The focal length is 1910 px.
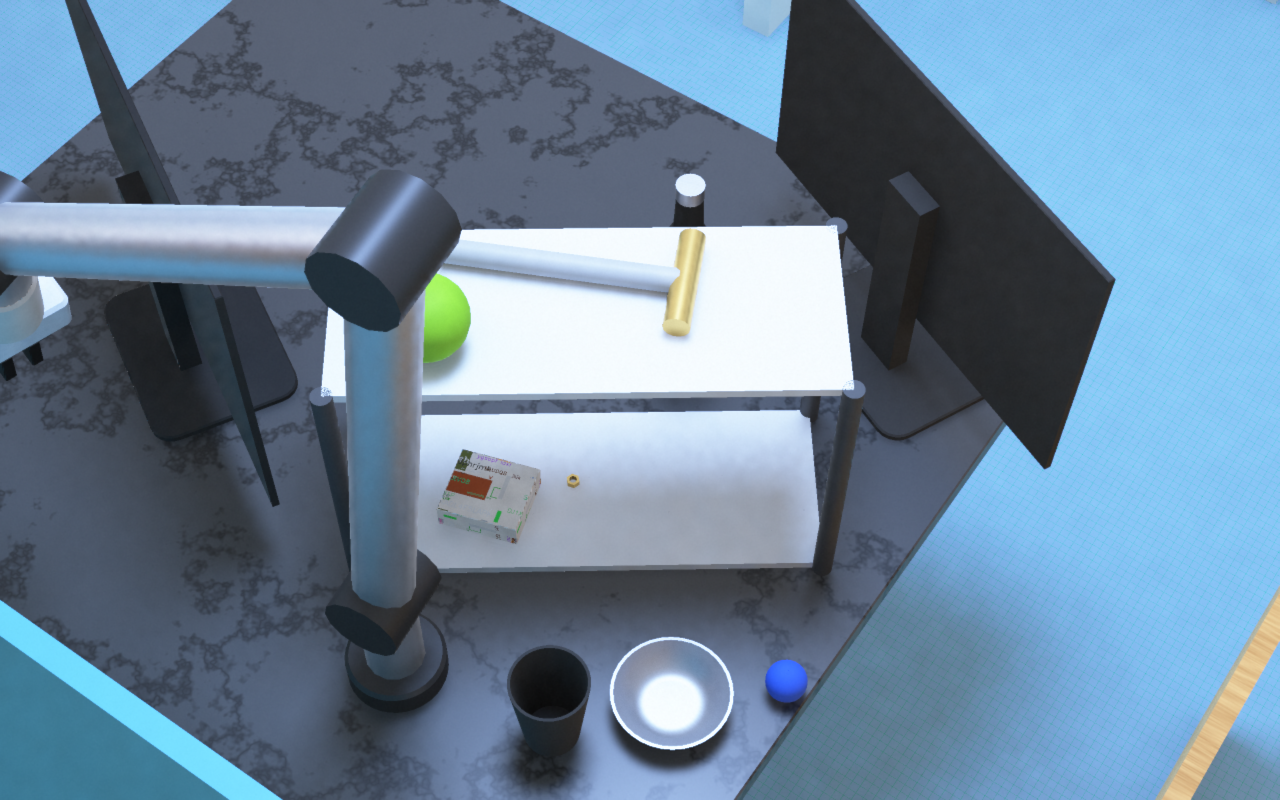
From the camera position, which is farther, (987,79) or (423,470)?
(987,79)

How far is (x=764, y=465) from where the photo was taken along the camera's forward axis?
6.840ft

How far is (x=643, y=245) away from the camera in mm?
1848

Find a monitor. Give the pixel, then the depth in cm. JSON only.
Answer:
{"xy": [169, 334], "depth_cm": 209.1}

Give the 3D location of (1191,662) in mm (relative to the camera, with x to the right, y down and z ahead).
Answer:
(802, 382, 2779)

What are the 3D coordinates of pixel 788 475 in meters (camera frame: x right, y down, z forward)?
(0.161, 0.082, 2.078)

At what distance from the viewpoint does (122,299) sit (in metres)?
2.20

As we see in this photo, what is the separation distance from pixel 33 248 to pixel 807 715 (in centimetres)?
151.9

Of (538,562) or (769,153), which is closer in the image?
(538,562)

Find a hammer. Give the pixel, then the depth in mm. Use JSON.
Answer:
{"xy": [604, 271], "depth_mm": 1800}

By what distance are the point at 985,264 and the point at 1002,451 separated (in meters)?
1.11

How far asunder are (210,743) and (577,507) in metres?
0.45

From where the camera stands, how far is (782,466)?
2084mm

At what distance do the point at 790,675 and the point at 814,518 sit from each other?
0.683 ft

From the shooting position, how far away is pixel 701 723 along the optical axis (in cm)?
191.3

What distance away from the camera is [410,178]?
1339mm

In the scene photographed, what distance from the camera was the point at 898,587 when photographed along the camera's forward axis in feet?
9.33

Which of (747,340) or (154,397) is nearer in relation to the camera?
(747,340)

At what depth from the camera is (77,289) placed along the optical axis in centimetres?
222.5
